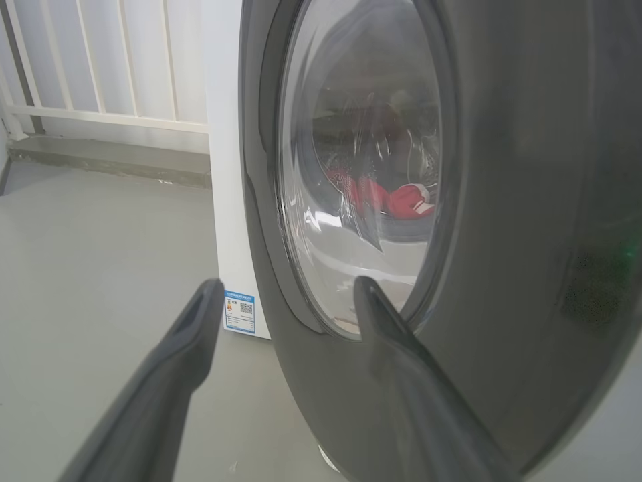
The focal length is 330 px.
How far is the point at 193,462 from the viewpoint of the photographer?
1.558 ft

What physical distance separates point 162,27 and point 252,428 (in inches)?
55.86

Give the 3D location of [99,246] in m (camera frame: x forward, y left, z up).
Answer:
(0.965, 0.707, -0.016)

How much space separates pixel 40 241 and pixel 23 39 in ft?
3.44

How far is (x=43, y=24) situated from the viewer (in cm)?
126.6

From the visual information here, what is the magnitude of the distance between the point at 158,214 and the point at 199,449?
907 mm

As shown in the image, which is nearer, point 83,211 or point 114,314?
point 114,314

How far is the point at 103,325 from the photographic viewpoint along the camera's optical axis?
0.69 metres

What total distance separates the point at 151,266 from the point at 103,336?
27.4 centimetres

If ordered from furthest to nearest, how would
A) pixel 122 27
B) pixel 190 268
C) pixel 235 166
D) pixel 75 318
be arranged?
pixel 122 27, pixel 190 268, pixel 75 318, pixel 235 166

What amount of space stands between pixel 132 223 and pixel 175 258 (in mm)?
313

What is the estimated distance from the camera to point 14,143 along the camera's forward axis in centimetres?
148.1

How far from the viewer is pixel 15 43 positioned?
1308 millimetres

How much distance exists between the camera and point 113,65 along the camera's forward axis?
1307 millimetres

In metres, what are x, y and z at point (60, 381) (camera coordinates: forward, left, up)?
(0.559, 0.504, -0.273)

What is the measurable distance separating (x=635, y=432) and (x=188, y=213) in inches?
52.58

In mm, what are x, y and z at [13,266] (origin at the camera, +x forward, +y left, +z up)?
(837, 892, -71)

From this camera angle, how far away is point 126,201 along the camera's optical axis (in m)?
1.24

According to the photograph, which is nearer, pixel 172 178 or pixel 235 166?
pixel 235 166

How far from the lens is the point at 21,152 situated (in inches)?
57.85

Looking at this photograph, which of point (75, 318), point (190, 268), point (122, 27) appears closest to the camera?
point (75, 318)

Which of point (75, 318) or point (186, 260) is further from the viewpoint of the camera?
point (186, 260)

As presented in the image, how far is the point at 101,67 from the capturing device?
1320 mm
